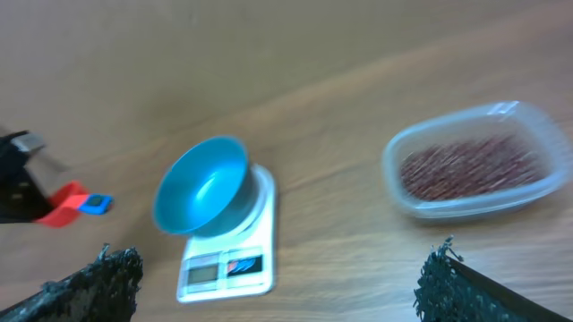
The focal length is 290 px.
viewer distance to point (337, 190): 44.1 centimeters
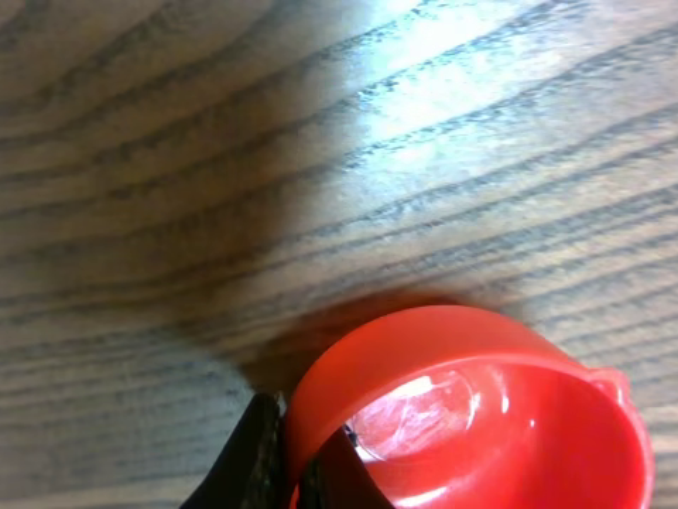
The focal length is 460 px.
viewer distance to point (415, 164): 8.8 centimeters
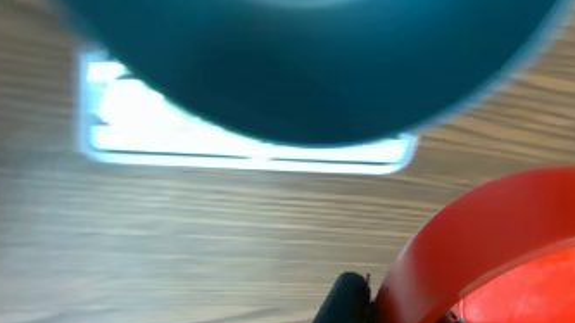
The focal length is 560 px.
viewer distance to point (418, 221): 33.0 centimeters
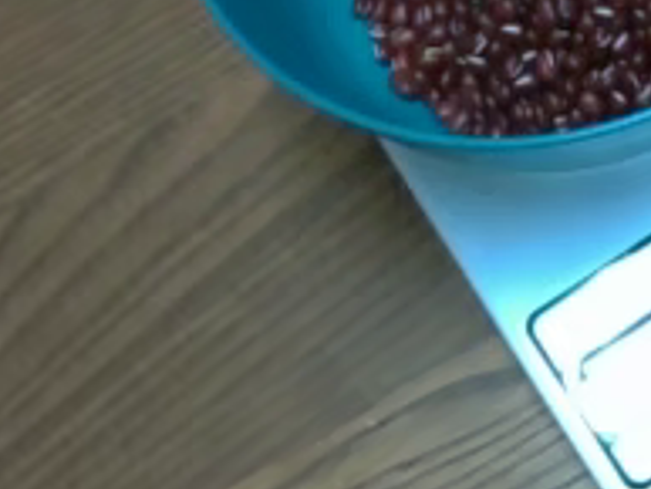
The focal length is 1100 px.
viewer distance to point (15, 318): 37.7 centimeters
